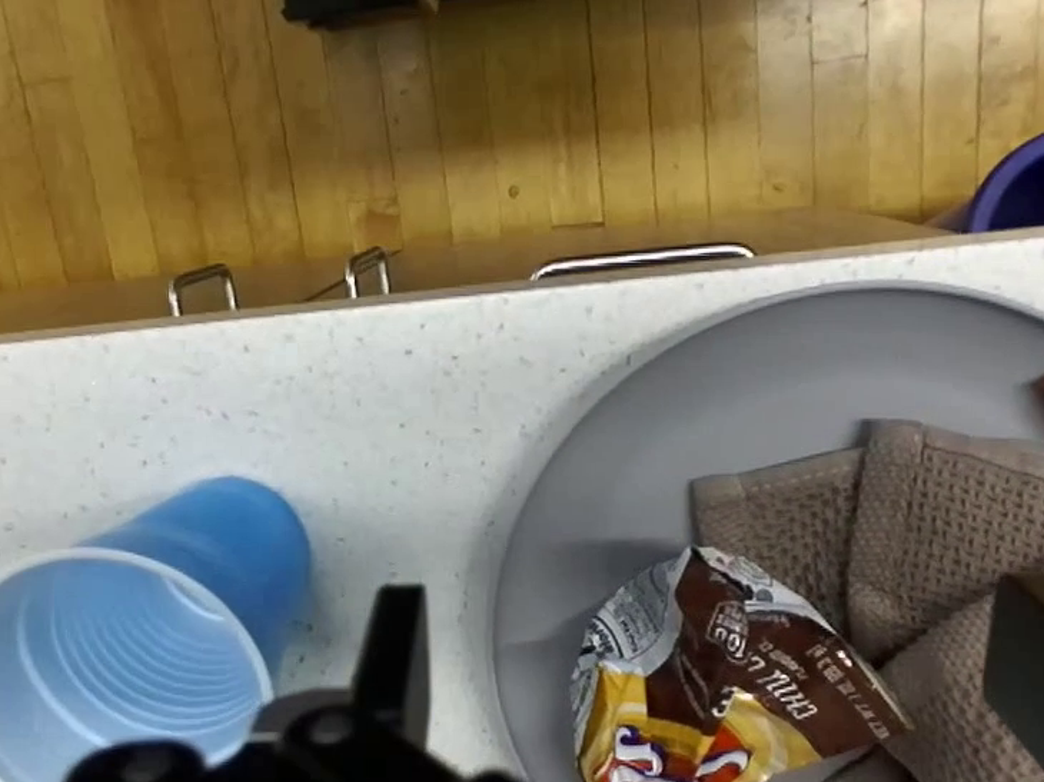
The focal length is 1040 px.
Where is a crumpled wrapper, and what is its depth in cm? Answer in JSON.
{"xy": [732, 686], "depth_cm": 35.4}
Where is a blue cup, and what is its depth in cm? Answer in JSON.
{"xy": [239, 543], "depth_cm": 33.0}
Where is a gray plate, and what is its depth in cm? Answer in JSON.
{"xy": [804, 373], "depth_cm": 36.1}
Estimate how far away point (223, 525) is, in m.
0.337
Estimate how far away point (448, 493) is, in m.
0.387
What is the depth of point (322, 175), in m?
1.182
